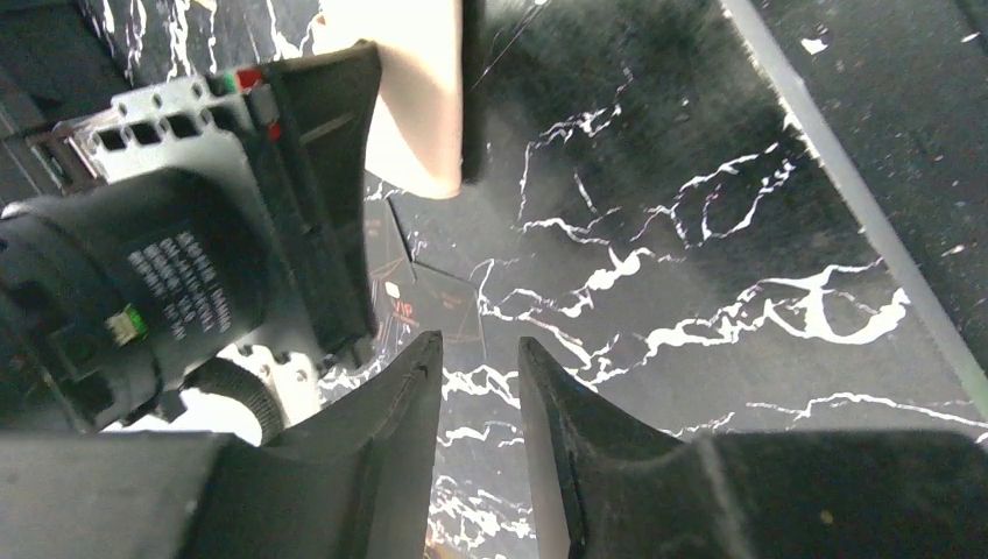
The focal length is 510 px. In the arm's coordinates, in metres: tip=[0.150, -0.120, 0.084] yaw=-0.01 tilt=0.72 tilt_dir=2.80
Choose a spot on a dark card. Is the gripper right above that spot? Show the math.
Dark card: at (389, 262)
Where the gripper would land: (605, 236)
Gap right in the image ≈ -0.141 m
Gap up in the image ≈ -0.077 m
Image right, in the arm's axes = (cos(yaw), sin(yaw)) = (cos(-0.01), sin(-0.01)) = (1.000, -0.010)
Image up, in the arm's axes = (-sin(yaw), cos(yaw)) = (0.010, 1.000)
Move = gap right × image right + gap up × image up = -0.141 × (1.000, -0.010) + (-0.077) × (0.010, 1.000) = (-0.142, -0.076) m
Goal = tip + move = (0.150, -0.120) + (-0.142, -0.076) = (0.008, -0.196) m
Length of the move = √((-0.142)² + (-0.076)²) = 0.161 m
Lined up (within 0.02 m)? 0.161 ≥ 0.02, so no
